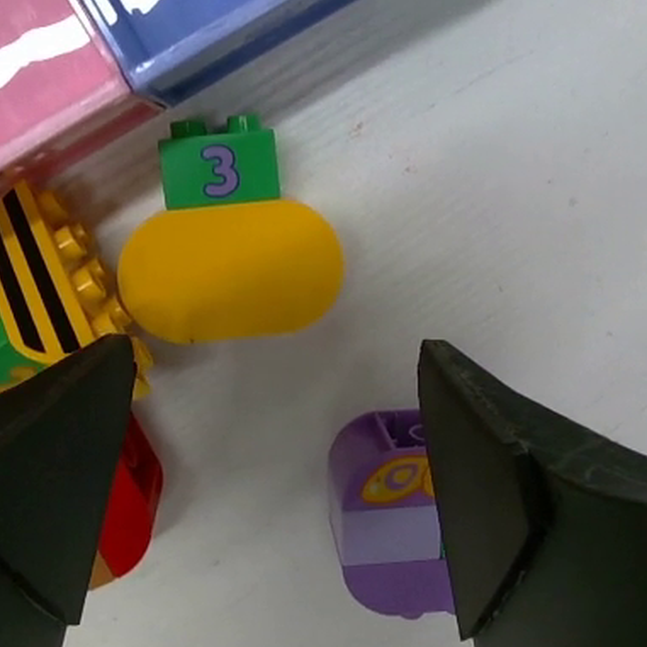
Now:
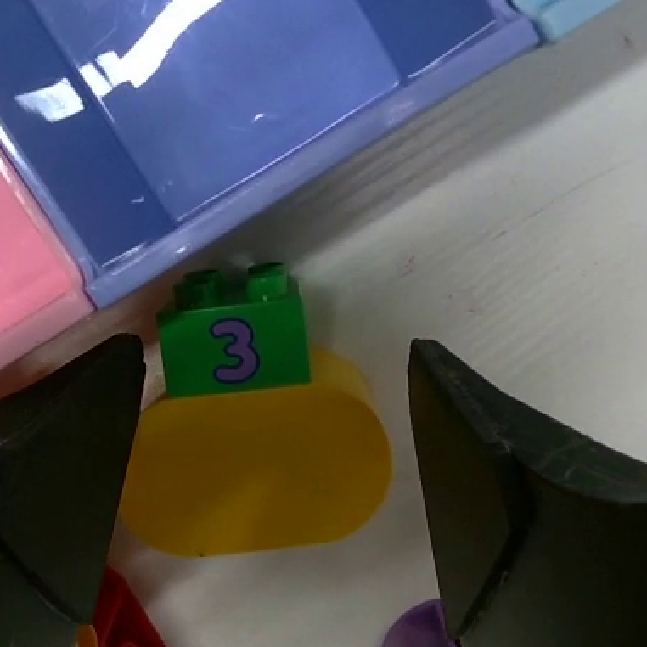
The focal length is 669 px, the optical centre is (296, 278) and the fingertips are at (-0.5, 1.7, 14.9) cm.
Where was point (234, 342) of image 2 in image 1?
[220, 164]
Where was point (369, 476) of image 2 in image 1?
[324, 276]
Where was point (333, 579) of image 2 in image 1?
[291, 369]
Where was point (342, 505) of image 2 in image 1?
[302, 299]
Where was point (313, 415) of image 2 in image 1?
[281, 225]
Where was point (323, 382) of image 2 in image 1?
[290, 199]
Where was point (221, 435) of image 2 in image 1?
[207, 240]
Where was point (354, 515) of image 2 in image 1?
[311, 308]
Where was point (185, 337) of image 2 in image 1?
[181, 159]
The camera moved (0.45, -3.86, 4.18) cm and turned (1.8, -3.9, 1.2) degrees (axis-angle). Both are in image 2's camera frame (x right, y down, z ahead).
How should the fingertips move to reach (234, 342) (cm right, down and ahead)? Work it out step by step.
Match in image 1: (220, 164)
Lens distortion: small
With the camera's turn undone = (220, 164) rotated by (-1.8, 3.9, -1.2) degrees = (264, 187)
Disparity in y = 187 - 342 = -155 px
Pixels from centre = 187 - 278 = -91 px
Depth = (focal length * move down - pixels from centre * move ahead) / disparity = (669 * (-3.86) - (-91) * 4.18) / (-155) = (-2582.34 - (-380.38)) / (-155) = -2201.96 / (-155) = 14.2 cm
Right of the camera = (x - centre x) * depth / focal length = (234 - 296) * 14.2 / 669 = -1.3 cm
Down from the camera = (y - centre y) * depth / focal length = (342 - 278) * 14.2 / 669 = 1.4 cm
From the fingertips = (right, down, depth) - fingertips = (-1.3, 1.4, 14.2) - (-0.5, 1.7, 14.9) = (-0.8, -0.3, -0.7) cm
Between the fingers? yes
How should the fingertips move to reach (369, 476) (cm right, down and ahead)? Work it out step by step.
Match in image 1: (324, 276)
Lens distortion: small
With the camera's turn undone = (324, 276) rotated by (-1.8, 3.9, -1.2) degrees = (370, 296)
Disparity in y = 296 - 476 = -180 px
Pixels from centre = 296 - 278 = 18 px
Depth = (focal length * move down - pixels from centre * move ahead) / disparity = (669 * (-3.86) - 18 * 4.18) / (-180) = (-2582.34 - 75.24) / (-180) = -2657.58 / (-180) = 14.8 cm
Right of the camera = (x - centre x) * depth / focal length = (369 - 296) * 14.8 / 669 = 1.6 cm
Down from the camera = (y - centre y) * depth / focal length = (476 - 278) * 14.8 / 669 = 4.4 cm
From the fingertips = (right, down, depth) - fingertips = (1.6, 4.4, 14.8) - (-0.5, 1.7, 14.9) = (2.1, 2.7, -0.1) cm
Between the fingers? maybe
